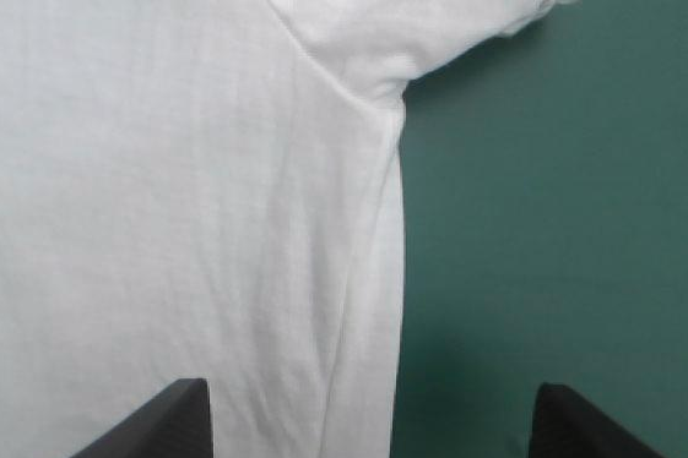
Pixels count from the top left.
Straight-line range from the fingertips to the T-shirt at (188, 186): 8.2 centimeters.
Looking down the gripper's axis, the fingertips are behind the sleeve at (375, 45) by 7.7 centimeters.
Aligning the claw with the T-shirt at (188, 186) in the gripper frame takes 4.9 centimeters left and 3.6 centimeters up.
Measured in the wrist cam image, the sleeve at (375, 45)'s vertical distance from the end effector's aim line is 7.1 centimeters up.
